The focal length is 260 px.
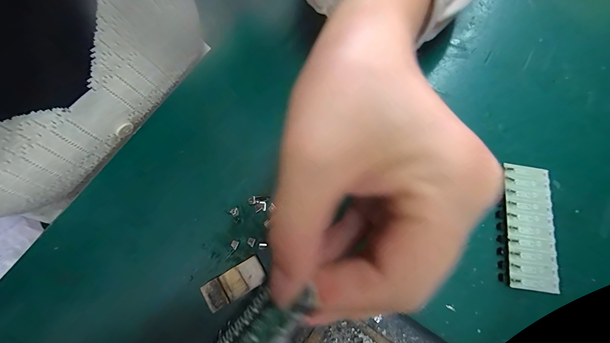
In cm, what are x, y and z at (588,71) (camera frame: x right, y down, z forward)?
(22.7, -8.0, 20.7)

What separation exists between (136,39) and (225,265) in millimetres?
177

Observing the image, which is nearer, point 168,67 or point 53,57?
point 53,57

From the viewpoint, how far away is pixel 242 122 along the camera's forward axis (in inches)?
7.75

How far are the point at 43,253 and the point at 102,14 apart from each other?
0.17m

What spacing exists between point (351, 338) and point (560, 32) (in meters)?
0.29

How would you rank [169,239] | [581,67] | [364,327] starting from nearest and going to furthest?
[364,327]
[169,239]
[581,67]

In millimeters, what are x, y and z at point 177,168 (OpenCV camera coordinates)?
(-93, -2, 189)

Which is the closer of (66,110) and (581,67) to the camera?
(66,110)

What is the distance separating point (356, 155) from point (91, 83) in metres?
0.21

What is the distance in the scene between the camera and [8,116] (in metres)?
0.16

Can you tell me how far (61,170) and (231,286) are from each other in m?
0.16

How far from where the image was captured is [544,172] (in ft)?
0.59

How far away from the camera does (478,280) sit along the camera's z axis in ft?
0.54

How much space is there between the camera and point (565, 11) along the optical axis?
0.722ft

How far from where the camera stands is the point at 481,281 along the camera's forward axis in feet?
0.54

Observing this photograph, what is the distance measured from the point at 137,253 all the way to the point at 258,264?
8.3 centimetres

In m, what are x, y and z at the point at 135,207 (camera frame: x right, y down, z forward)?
(-0.118, 0.025, 0.181)

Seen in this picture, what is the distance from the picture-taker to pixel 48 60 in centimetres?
16.3

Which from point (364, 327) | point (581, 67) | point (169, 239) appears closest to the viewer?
point (364, 327)

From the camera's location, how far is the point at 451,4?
0.475ft

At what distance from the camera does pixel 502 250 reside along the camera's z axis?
168 millimetres

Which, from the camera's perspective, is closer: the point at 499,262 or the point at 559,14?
the point at 499,262
